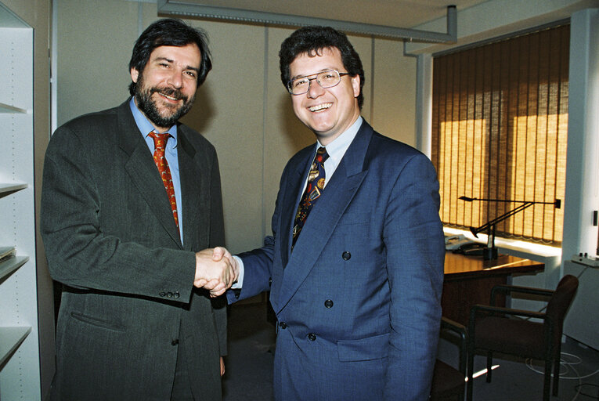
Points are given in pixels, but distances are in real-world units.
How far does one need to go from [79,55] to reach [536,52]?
183 inches

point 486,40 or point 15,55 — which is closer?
point 15,55

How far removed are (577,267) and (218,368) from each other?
359cm

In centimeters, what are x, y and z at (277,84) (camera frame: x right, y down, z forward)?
(-26, -138, 550)

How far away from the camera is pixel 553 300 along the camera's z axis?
2.89 meters

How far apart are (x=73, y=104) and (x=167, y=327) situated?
3.78 metres

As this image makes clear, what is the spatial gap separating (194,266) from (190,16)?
412 centimetres

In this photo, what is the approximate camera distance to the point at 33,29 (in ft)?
9.66

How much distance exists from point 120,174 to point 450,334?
3818mm

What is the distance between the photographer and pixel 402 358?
1.34 metres

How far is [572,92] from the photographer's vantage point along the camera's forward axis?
428cm

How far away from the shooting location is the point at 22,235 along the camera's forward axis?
298 cm

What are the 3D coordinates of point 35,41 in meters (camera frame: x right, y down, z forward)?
(-1.72, -1.04, 3.01)

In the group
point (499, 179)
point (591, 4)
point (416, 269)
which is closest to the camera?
point (416, 269)

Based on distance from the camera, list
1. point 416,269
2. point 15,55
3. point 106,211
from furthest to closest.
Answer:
point 15,55
point 106,211
point 416,269

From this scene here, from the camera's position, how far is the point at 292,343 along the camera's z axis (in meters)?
1.54

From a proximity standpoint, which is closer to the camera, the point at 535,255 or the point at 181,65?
the point at 181,65

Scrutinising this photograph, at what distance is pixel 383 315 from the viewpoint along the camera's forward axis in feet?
4.76

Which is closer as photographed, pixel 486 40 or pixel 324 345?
pixel 324 345

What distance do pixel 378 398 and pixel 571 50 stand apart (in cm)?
417

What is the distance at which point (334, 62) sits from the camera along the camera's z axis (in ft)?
5.47

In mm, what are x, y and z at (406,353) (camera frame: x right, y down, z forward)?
(311, 444, 1337)

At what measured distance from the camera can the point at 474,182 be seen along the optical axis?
5.37 meters
